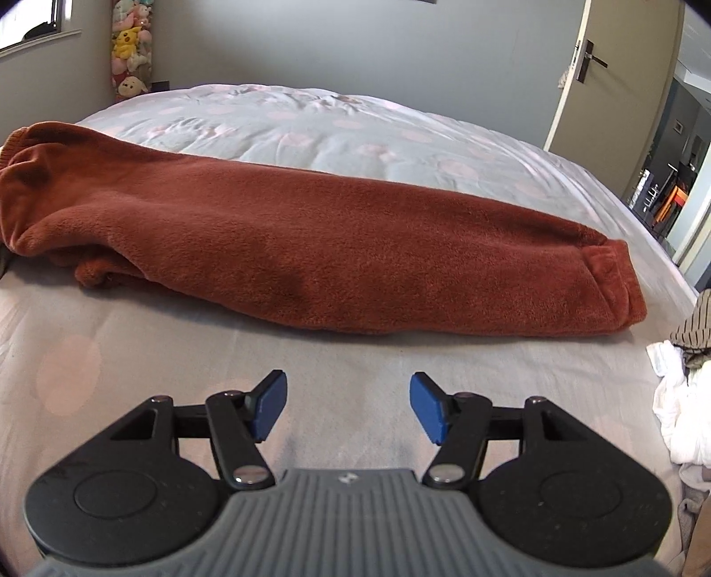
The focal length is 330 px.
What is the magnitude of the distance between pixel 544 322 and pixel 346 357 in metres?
0.184

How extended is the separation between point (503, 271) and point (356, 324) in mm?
152

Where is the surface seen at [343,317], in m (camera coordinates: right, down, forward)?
(-0.005, 0.012, 0.243)

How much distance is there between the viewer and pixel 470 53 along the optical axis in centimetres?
125.8

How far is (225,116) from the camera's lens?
616mm

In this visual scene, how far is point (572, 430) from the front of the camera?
66 mm

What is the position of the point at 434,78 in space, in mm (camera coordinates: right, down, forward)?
(427, -1136, 1388)

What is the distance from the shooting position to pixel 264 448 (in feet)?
0.599

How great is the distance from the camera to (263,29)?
1.280 m

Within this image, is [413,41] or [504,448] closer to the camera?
[504,448]

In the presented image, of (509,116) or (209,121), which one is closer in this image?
(209,121)

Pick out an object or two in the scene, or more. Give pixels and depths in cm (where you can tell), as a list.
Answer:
- rust-red fleece garment [311, 249]: 25.7 cm
- open door [609, 93]

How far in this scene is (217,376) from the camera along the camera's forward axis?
0.212m

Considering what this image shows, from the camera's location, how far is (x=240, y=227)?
9.85 inches

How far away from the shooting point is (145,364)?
0.205m

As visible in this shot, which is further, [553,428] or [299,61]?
[299,61]

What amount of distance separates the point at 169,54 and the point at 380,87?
1288mm

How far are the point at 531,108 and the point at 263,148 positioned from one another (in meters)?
1.609
